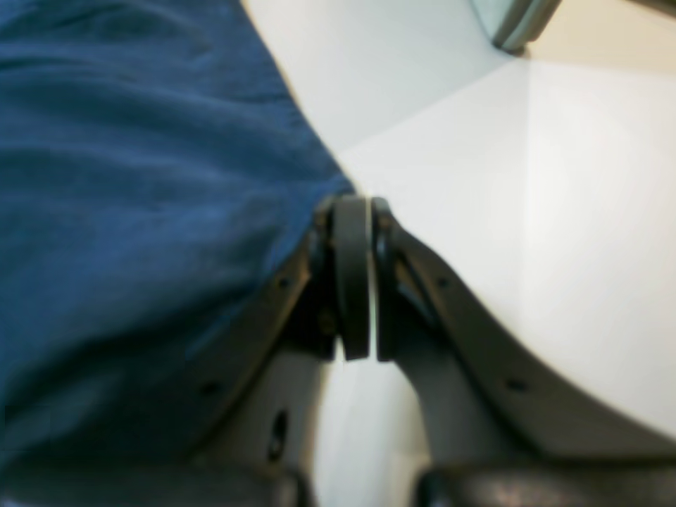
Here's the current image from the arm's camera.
1. From the camera, how far is the t-shirt at [91, 175] in inches? Just the number.
5.7
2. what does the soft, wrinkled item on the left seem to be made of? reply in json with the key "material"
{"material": "fabric"}
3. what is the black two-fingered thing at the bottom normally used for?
it's used for gripping and picking things up.
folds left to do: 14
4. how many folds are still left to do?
there are 14 folds left to do.
5. Estimate the camera's range to the spot at [195, 247]. Measure in inches. Just the number.
5.2
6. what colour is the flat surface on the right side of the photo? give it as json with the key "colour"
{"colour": "white"}
